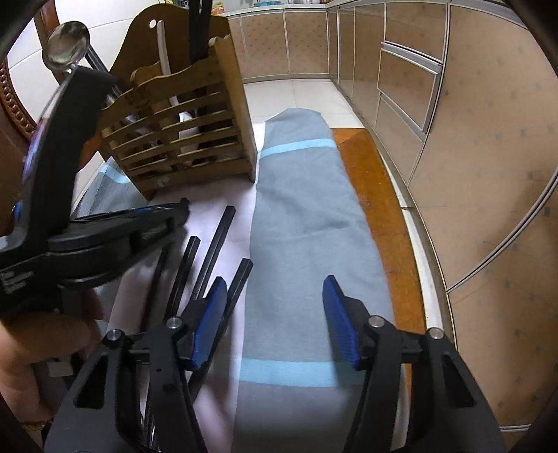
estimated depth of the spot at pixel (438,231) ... 493 mm
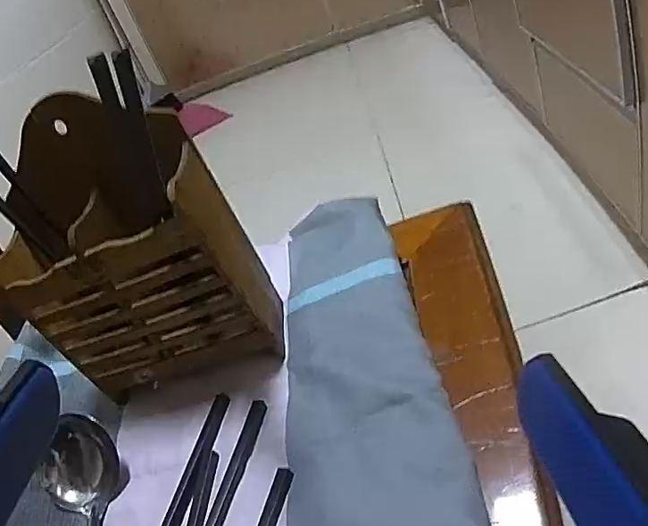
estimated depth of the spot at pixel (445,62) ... 1657 mm
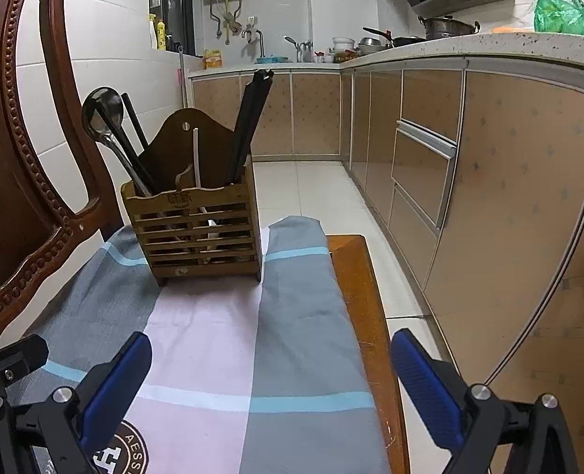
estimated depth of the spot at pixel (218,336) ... 265 mm
